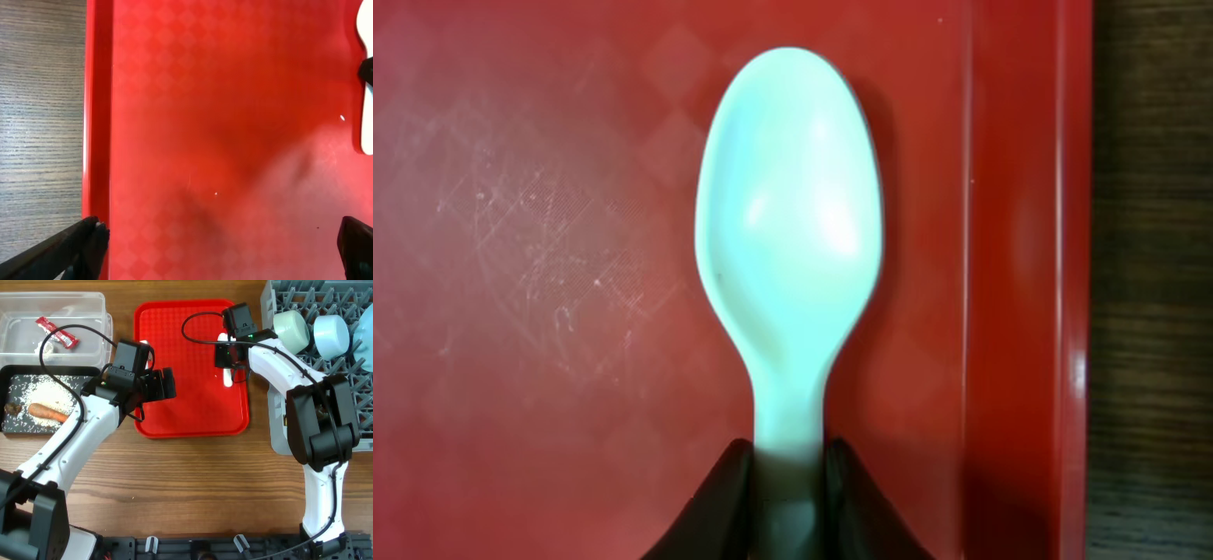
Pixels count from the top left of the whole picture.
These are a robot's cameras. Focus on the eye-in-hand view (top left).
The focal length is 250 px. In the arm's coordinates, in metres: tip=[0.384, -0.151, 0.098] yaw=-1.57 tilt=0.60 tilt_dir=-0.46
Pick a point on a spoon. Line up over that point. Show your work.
Spoon: at (370, 117)
Where the gripper would land: (181, 194)
Offset right in the picture ≈ 0.182 m
Offset up in the picture ≈ 0.070 m
Picture right, in the arm's axes = (cos(yaw), sin(yaw)) = (cos(-1.57), sin(-1.57)) = (0.001, -1.000)
Picture up, in the arm's axes = (-sin(yaw), cos(yaw)) = (1.000, 0.001)
Move = offset right · picture right + offset up · picture up = 0.182 · (0.001, -1.000) + 0.070 · (1.000, 0.001) = (0.070, -0.182) m
Goal = tip + move = (0.384, -0.151) + (0.070, -0.182) = (0.454, -0.333) m
Length of the move = √(0.070² + (-0.182)²) = 0.195 m
Lined up before moving (within 0.02 m)? 0.195 ≥ 0.02, so no
